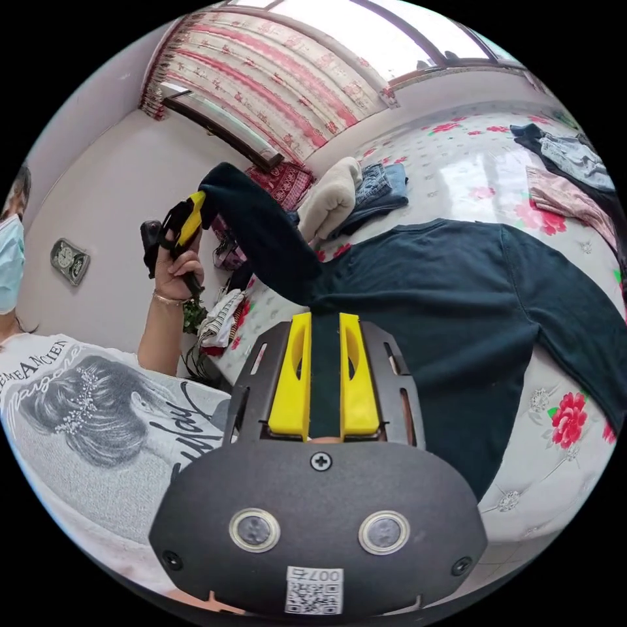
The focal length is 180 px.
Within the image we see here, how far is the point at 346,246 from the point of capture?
0.69 meters

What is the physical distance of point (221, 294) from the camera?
5.745ft

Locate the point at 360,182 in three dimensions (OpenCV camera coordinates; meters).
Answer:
(0.210, -0.620, 0.677)

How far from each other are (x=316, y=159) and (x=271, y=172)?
524 millimetres

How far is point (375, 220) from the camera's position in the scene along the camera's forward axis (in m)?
0.64

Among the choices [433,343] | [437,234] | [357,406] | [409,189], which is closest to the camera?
[357,406]

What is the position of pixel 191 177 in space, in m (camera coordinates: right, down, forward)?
(-1.468, -1.722, 1.516)

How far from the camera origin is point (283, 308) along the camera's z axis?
803 millimetres

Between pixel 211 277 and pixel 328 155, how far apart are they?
184.3 centimetres

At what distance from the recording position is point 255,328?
2.997 ft

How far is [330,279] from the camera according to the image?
25.09 inches

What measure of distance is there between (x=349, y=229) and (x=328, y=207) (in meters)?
0.13

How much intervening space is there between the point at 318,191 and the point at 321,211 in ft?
0.28

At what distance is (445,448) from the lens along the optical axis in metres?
0.20

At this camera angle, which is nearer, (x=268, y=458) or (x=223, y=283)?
(x=268, y=458)

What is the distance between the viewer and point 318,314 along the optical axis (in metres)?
0.59

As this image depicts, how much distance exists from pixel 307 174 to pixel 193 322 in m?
1.95

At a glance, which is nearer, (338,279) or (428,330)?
(428,330)

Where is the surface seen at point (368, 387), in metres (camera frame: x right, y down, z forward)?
(0.023, 0.028, 0.071)

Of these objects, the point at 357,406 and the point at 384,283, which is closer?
the point at 357,406

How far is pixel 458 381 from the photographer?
0.796ft

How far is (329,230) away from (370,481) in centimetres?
84.5

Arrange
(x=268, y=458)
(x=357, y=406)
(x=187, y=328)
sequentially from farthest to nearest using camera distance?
(x=187, y=328) > (x=357, y=406) > (x=268, y=458)
